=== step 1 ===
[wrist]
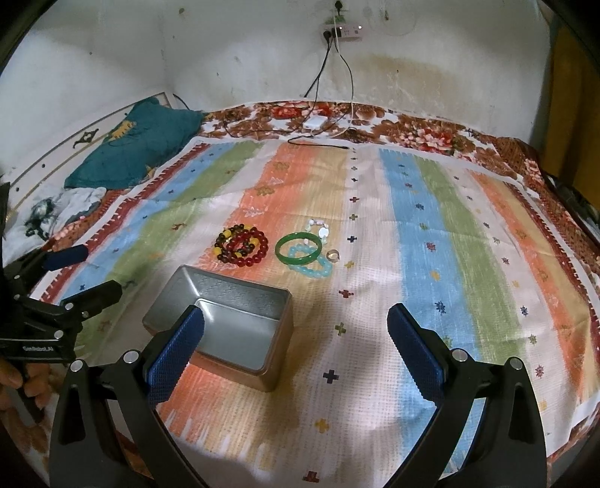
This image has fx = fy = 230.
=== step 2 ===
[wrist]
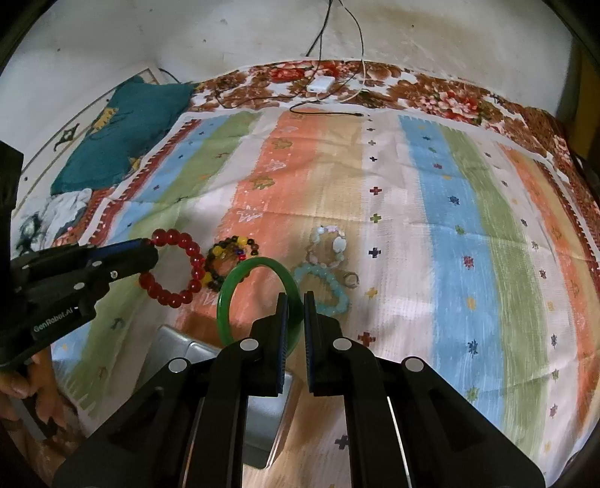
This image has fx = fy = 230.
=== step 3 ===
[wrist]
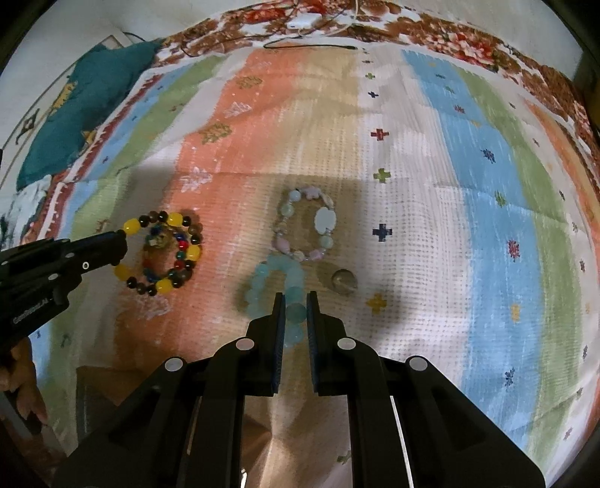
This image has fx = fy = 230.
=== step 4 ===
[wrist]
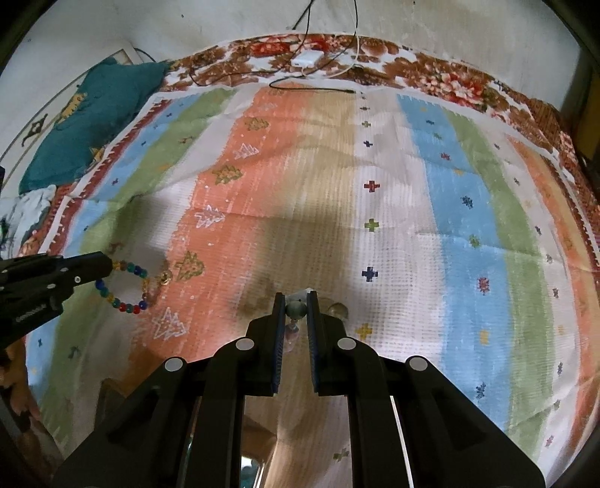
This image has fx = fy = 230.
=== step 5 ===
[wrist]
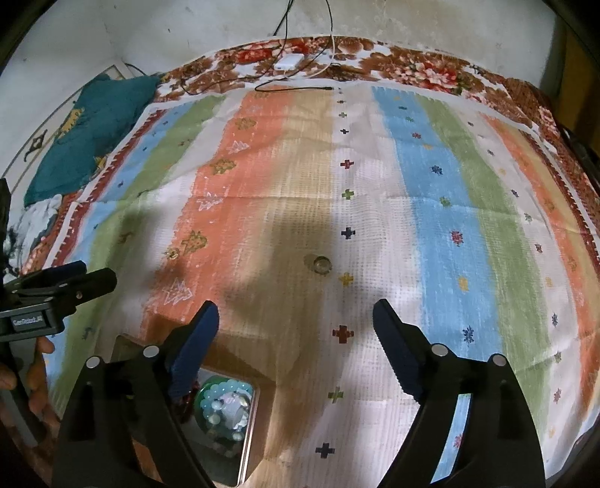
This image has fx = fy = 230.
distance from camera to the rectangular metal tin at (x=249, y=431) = 113 mm
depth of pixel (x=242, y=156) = 349 mm
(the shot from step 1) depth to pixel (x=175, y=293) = 243 mm
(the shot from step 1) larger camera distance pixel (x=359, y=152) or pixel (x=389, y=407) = Pixel (x=359, y=152)
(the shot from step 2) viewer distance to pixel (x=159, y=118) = 603 mm
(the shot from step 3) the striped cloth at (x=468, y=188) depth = 178 mm
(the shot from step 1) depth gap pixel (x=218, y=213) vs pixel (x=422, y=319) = 185 mm
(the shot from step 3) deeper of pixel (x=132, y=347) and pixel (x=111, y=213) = Pixel (x=111, y=213)
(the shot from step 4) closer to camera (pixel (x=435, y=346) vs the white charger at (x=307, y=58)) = Pixel (x=435, y=346)
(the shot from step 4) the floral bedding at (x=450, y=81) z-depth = 458 mm
